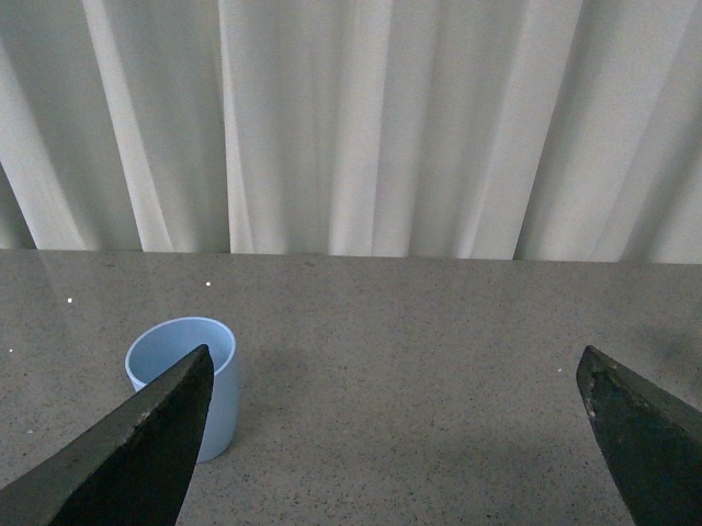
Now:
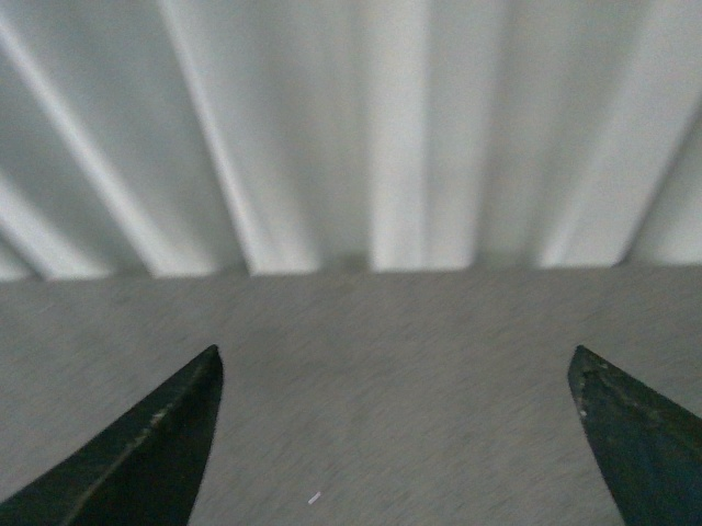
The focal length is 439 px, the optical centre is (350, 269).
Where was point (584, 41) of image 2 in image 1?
[477, 71]
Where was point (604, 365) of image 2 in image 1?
on the gripper
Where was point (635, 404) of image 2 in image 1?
on the gripper
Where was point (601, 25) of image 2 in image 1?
[486, 62]
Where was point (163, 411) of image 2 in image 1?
on the gripper
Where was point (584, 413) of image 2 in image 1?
on the gripper
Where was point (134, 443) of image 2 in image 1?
on the gripper
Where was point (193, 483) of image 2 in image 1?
on the gripper
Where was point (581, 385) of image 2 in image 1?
on the gripper
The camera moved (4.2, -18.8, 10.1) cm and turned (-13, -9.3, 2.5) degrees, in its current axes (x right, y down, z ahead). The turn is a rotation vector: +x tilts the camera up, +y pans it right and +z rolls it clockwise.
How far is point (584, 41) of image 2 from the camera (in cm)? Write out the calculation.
In image 1: (477, 71)
Lens distortion: small
With the camera's turn undone = (477, 71) rotated by (13, 9.3, -2.5) degrees = (573, -94)
Parallax in y = -94 - 41 = -135 px
Pixels from centre = -94 - 269 = -363 px
Depth = (focal length · move down - pixels from centre · move ahead) / parallax = (439 · (-18.8) - (-363) · 10.1) / (-135) = (-8253.2 - (-3666.3)) / (-135) = -4586.9 / (-135) = 34.0 cm
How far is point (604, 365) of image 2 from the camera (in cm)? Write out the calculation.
In image 1: it moves with the camera, so can't triangulate
Depth ≈ 9.2 cm
